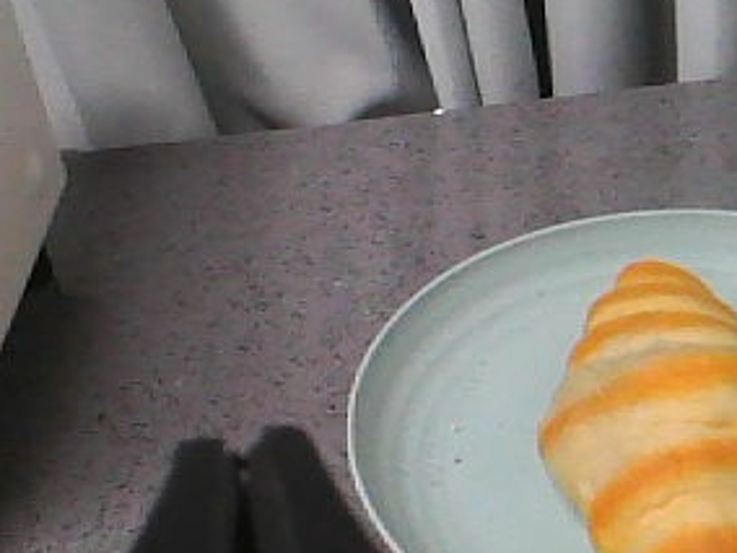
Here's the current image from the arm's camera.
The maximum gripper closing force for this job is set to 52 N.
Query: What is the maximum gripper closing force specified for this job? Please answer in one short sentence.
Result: The maximum gripper closing force is 52 N.
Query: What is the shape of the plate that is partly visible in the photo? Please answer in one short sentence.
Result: The plate is round.
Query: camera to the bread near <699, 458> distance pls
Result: 33.8 cm
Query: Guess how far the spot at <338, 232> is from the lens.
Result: 53.3 cm
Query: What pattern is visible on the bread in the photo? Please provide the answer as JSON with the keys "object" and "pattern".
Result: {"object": "bread", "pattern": "stripes"}
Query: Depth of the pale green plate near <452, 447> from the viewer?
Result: 41.3 cm
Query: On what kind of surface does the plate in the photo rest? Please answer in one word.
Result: Countertop
